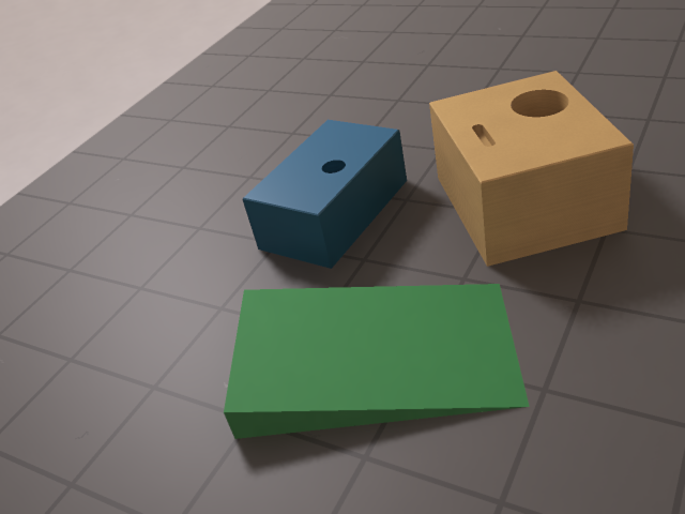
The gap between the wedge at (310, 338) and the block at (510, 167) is 11 millimeters.
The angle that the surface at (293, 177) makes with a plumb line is 90°.
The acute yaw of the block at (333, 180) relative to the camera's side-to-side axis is 58°.
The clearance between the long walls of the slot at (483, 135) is 5 millimeters.
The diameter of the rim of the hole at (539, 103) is 23 millimeters.
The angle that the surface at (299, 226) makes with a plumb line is 0°.
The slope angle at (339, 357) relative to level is 8°.
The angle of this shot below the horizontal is 38°.
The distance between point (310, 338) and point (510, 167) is 96 millimeters.
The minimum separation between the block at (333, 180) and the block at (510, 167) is 15 millimeters.
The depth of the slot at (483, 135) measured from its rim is 4 millimeters.
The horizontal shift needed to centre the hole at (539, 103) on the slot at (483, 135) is 32 millimeters.
